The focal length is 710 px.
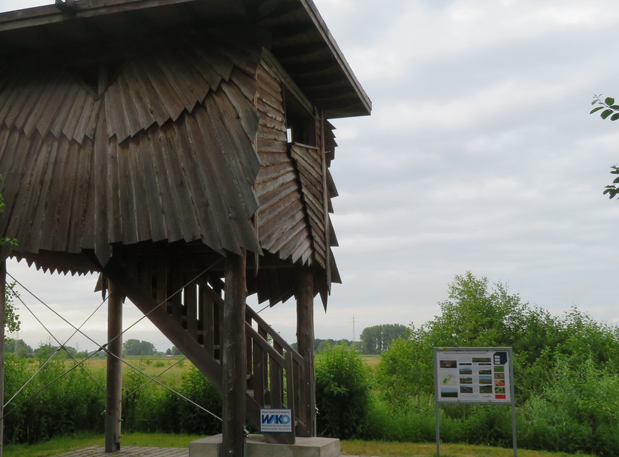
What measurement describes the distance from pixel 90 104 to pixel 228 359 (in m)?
3.78

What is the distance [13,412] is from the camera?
13511mm

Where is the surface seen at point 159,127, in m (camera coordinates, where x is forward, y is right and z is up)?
(8.58, -1.85, 1.25)

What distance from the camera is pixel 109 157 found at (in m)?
8.71

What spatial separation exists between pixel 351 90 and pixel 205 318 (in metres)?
4.11

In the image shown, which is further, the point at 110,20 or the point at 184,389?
the point at 184,389

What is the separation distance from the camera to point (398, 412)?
52.0 feet

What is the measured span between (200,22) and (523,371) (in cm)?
1908

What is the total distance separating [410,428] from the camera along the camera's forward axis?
14421 mm

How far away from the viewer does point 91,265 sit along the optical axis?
1108 centimetres

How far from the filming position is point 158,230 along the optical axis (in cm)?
829

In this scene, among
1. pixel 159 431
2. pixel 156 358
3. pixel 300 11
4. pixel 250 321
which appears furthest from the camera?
pixel 156 358

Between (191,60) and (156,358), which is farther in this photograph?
(156,358)

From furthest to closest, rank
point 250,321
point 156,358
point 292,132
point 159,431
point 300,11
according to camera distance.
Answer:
point 156,358
point 159,431
point 292,132
point 250,321
point 300,11

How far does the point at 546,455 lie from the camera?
12369mm

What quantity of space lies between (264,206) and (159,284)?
199cm

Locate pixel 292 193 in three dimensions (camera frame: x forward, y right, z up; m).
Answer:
(9.76, -0.25, 0.47)

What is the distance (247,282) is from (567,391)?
740 centimetres

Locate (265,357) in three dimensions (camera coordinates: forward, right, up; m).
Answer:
(9.26, -0.59, -1.70)

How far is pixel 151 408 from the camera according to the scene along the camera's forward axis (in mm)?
15819

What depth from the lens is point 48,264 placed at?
11028 mm

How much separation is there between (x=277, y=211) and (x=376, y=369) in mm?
19681

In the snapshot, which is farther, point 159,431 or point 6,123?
point 159,431
